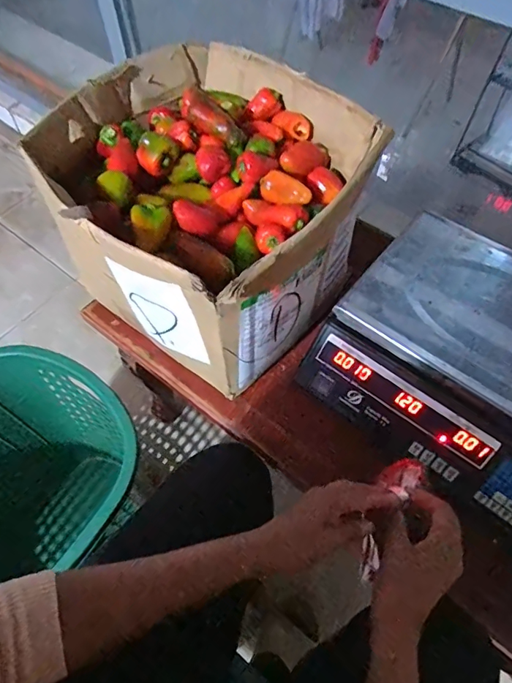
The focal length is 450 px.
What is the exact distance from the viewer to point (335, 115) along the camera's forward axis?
0.602 m

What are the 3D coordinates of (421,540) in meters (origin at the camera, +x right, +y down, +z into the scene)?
(0.159, 0.192, 0.437)

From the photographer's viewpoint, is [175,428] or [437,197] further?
[437,197]

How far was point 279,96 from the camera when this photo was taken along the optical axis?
2.131ft

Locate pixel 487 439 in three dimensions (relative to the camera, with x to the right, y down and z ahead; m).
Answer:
(0.270, 0.115, 0.530)

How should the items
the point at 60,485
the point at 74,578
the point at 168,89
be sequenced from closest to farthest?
1. the point at 74,578
2. the point at 168,89
3. the point at 60,485

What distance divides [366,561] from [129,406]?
0.786 m

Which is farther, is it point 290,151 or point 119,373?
point 119,373

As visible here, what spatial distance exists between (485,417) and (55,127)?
62.0cm

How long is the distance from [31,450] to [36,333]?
0.472m

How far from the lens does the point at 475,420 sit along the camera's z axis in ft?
1.761

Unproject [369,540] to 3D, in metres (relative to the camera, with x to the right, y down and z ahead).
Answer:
(0.109, 0.191, 0.436)

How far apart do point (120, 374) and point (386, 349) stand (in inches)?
30.05

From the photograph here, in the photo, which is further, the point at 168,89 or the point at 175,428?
the point at 175,428

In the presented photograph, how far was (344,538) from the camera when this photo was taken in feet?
1.420

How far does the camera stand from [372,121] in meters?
0.572

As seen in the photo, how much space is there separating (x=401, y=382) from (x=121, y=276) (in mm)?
364

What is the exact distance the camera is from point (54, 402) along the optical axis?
81.7 cm

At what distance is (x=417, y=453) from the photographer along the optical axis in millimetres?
568

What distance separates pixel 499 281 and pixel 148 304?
1.490 ft

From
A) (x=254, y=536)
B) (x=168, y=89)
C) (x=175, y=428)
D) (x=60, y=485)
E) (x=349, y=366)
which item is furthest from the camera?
(x=175, y=428)

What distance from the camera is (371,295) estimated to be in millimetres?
596

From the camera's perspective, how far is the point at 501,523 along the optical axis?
1.741ft
